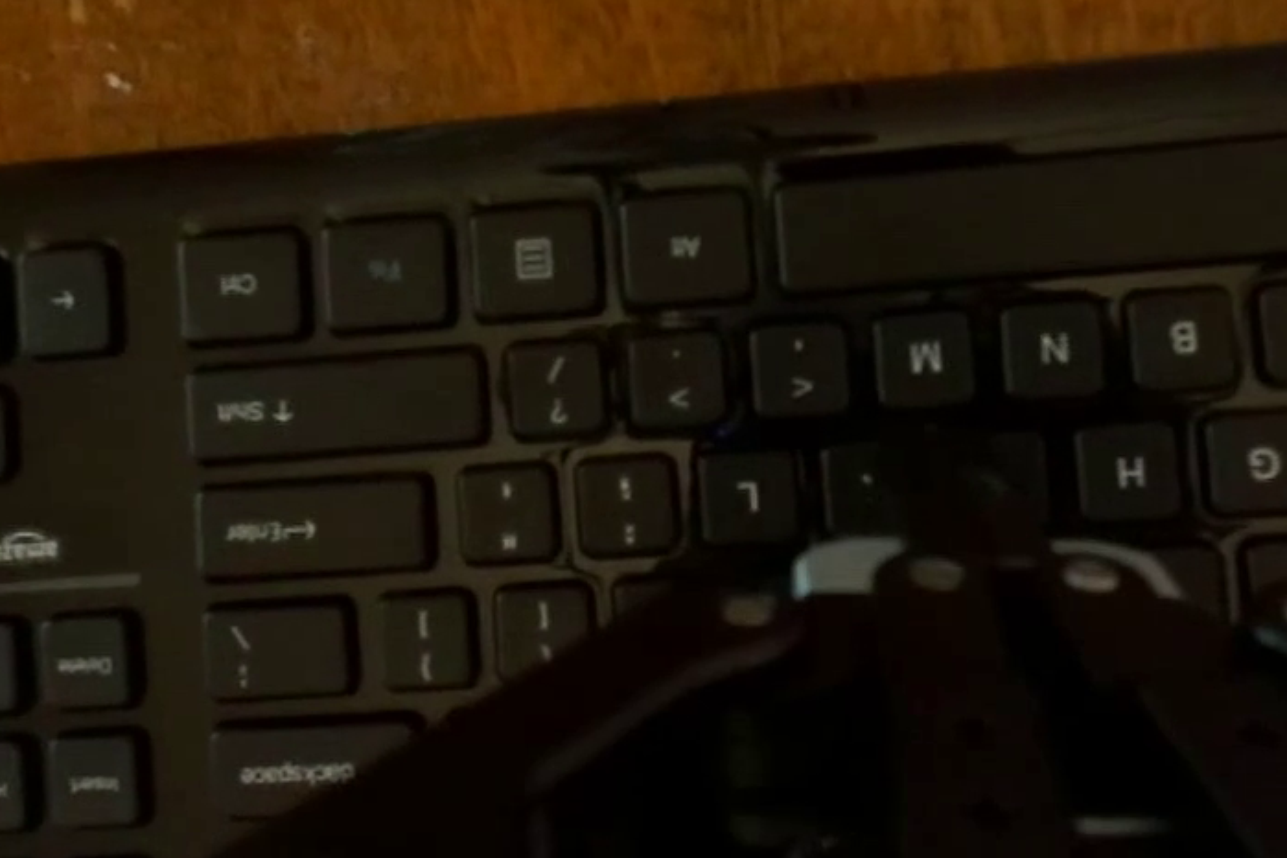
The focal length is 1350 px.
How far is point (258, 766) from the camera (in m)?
0.21
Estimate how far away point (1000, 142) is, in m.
0.20
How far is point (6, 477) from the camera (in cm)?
21.9
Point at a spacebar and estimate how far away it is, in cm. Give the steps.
Pixel: (1153, 210)
Edges: (1159, 146), (1169, 263)
Size in pixels = √((1169 - 1159)² + (263 - 146)²) = 117 px
Real size ≈ 1.7 cm
Distance = focal length · real size / size in pixels = 1350 · 1.7 / 117 = 19.6 cm
